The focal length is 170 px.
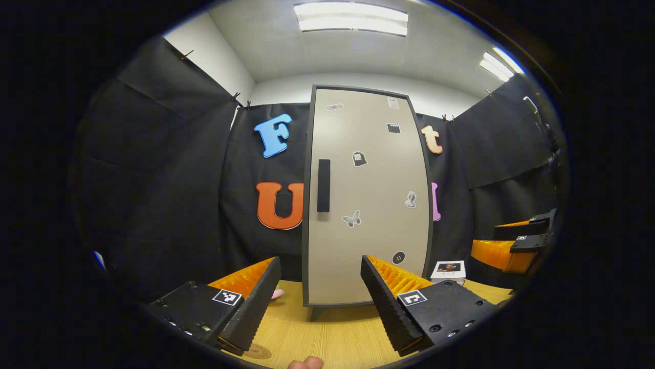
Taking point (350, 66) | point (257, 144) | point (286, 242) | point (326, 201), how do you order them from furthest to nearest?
point (350, 66) > point (257, 144) > point (286, 242) > point (326, 201)

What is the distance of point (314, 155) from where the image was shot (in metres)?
0.428

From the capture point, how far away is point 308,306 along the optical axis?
333mm

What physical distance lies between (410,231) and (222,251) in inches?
38.27

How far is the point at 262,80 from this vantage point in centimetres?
157.6

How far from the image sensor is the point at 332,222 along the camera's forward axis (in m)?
0.394

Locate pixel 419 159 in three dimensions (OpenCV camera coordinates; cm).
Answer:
(28.4, -9.4, 43.7)

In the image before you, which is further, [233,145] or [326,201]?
[233,145]

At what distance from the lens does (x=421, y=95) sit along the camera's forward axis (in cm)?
136.7

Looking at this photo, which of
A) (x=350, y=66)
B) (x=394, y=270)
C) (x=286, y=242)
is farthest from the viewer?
(x=350, y=66)

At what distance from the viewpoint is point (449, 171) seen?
0.951 metres

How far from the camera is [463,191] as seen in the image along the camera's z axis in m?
0.887

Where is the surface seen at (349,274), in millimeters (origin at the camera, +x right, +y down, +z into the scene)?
(60, 263, 368)

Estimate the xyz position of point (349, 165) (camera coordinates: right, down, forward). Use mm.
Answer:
(60, -63, 426)

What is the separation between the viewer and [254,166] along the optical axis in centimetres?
92.4

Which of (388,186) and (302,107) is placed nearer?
(388,186)

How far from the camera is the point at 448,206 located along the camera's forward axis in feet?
2.897

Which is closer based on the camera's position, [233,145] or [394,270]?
[394,270]

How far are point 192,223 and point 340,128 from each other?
83.8 centimetres

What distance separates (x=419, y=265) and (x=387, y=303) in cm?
41.8

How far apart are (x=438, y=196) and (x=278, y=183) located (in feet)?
3.378

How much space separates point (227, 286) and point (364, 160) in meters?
0.423

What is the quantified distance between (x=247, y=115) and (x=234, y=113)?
0.375 ft
